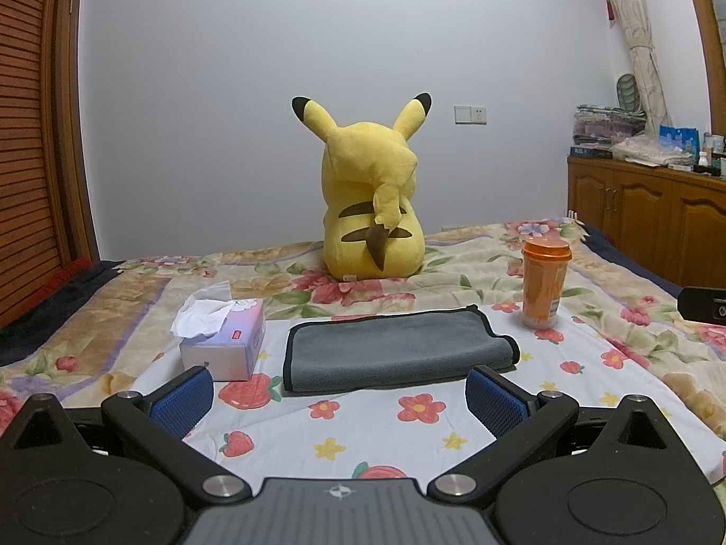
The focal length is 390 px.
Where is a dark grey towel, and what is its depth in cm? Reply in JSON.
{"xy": [418, 348], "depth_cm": 53.1}
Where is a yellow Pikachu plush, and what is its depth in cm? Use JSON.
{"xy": [371, 229], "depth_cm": 82.4}
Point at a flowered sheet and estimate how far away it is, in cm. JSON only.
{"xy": [111, 341], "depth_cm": 60.4}
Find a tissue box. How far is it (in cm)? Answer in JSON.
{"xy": [231, 350], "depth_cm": 47.7}
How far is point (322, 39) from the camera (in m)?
1.61
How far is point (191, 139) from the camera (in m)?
1.71
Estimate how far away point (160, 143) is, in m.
1.70
